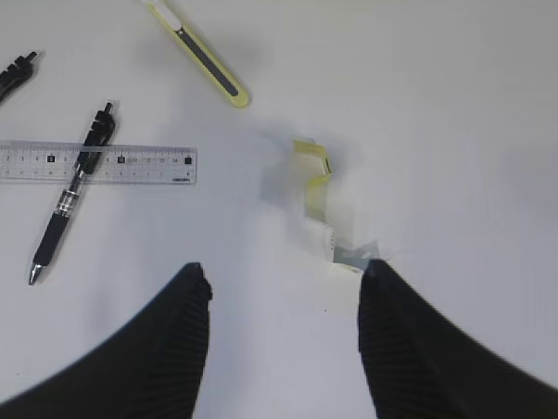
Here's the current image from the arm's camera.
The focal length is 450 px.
### Nudge the ruler located at (15,161) a little rightward in the picture: are the pen located at (103,126) and the ruler located at (15,161) then closer together or further apart?
closer together

### For the pen located at (103,126) to be kept by the crop, which half of the frame should be trimmed off, right or left?
right

### If one arm comes in from the left edge of the photo and another from the right, which arm is farther from the ruler located at (15,161), right or left?
right

